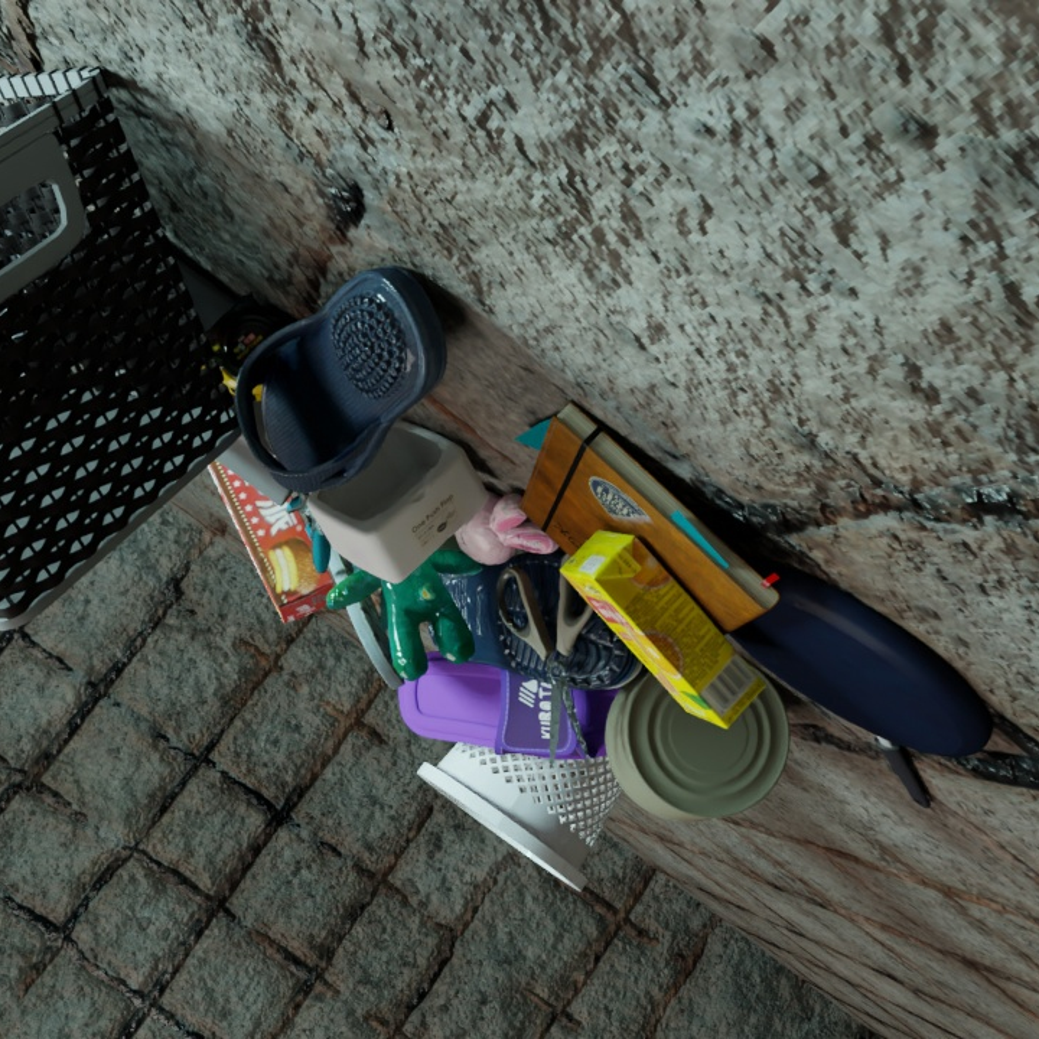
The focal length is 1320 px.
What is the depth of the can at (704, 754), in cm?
100.7
